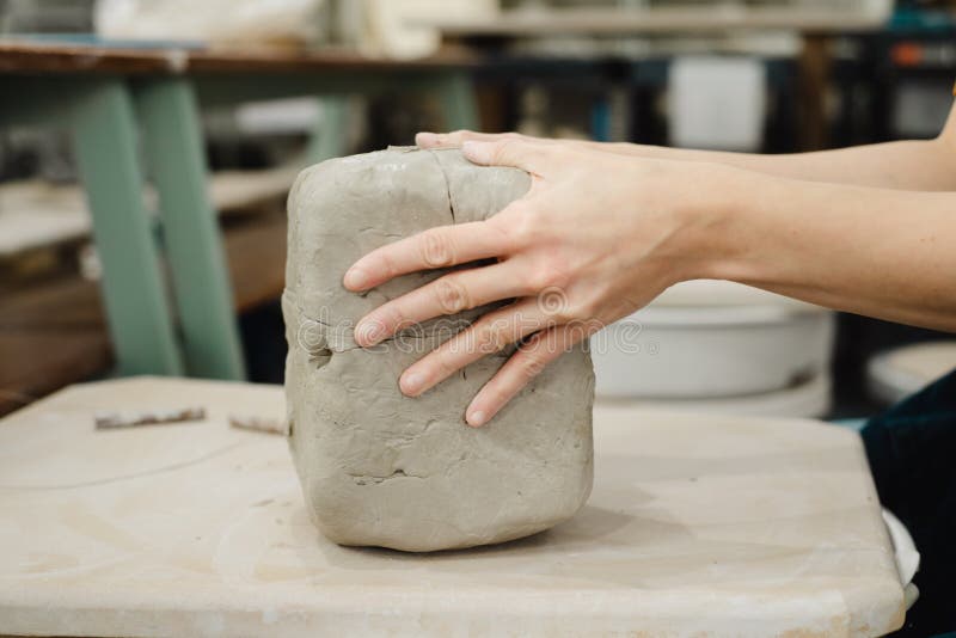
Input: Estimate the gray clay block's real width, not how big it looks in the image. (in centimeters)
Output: around 15 cm
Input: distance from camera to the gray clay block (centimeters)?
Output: around 68 cm
